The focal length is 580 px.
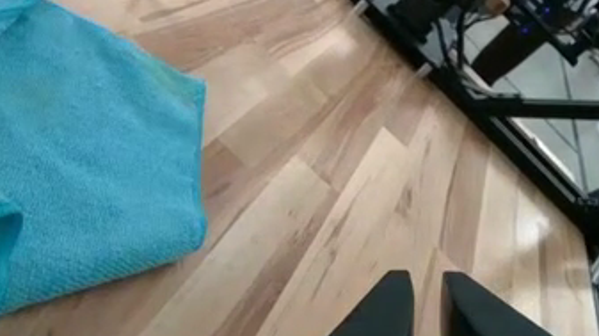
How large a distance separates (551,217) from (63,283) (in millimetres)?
597

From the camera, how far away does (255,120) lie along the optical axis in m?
0.41

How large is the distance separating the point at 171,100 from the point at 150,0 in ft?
0.37

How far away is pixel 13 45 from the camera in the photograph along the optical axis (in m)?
0.30

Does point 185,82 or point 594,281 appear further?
point 594,281

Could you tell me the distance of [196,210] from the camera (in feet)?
1.01

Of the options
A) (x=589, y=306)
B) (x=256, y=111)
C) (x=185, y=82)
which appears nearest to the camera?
(x=185, y=82)

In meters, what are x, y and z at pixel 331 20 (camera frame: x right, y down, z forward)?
(0.037, -0.160, 0.638)

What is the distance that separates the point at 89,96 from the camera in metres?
0.32

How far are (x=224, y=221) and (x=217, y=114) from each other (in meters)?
0.09

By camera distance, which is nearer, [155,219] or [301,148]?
[155,219]

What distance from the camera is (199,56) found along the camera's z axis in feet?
1.40

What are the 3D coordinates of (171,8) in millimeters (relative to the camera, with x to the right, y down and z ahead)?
(-91, -116, 445)

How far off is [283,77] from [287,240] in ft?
0.59

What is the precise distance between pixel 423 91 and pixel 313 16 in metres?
0.16

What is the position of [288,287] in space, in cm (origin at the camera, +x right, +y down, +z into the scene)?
(-0.5, 6.6, 32.1)

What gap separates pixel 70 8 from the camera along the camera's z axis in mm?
371

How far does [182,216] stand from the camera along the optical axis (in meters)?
0.30

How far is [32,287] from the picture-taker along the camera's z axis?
0.23 metres

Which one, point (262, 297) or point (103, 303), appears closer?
point (103, 303)

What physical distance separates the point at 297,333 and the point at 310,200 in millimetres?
111

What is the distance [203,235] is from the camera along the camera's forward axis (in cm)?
29.8

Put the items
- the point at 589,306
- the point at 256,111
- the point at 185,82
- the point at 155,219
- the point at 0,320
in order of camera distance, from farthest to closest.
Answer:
the point at 589,306 → the point at 256,111 → the point at 185,82 → the point at 155,219 → the point at 0,320
